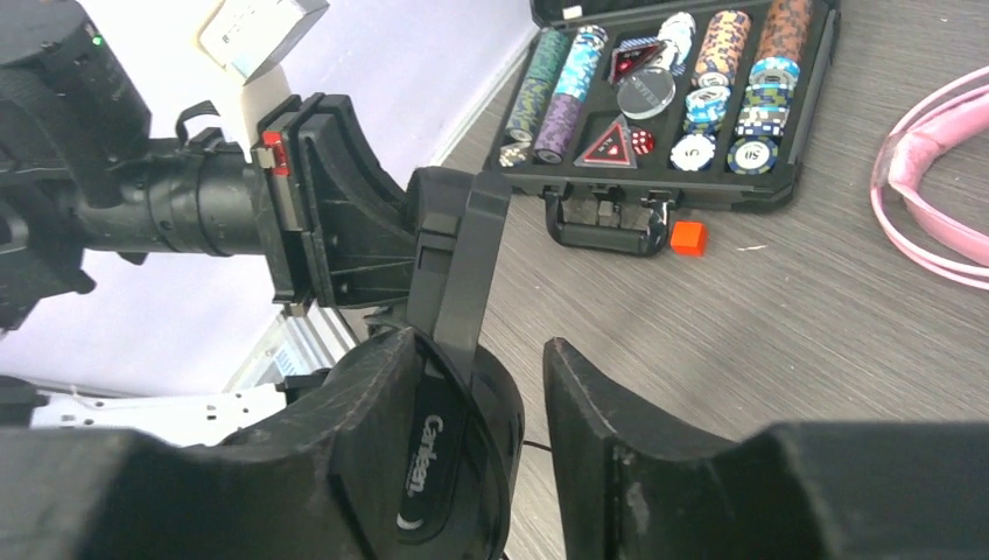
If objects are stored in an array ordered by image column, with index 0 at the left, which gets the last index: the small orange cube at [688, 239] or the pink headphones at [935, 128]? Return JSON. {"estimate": "the pink headphones"}
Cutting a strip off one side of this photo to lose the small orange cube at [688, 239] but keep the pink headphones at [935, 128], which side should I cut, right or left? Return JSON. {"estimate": "left"}
